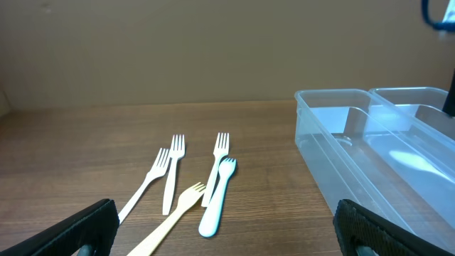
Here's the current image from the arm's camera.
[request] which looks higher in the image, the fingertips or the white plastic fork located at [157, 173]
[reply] the white plastic fork located at [157, 173]
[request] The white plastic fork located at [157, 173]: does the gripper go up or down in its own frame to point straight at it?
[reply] down
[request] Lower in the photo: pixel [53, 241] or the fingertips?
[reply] pixel [53, 241]
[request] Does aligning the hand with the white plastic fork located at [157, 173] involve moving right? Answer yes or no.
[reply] no
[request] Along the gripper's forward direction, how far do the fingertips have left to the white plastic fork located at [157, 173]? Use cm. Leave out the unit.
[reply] 23.5
